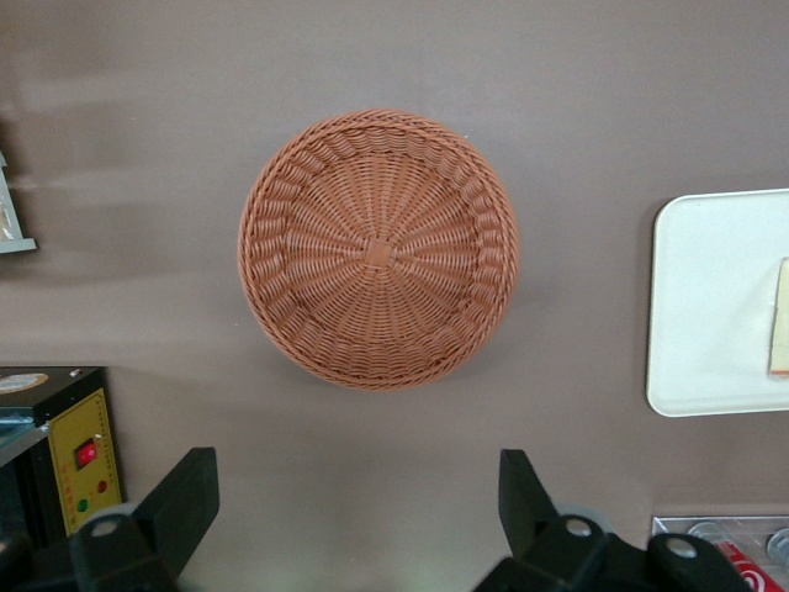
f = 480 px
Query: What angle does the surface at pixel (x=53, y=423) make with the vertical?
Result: ~1 degree
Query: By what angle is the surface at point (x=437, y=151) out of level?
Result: ~63 degrees
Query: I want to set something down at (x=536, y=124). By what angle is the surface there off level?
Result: ~0 degrees
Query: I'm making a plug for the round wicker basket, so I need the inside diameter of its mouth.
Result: ~27.5 cm
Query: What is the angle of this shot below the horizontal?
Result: ~78 degrees
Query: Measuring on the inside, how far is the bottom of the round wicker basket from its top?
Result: ~4.6 cm
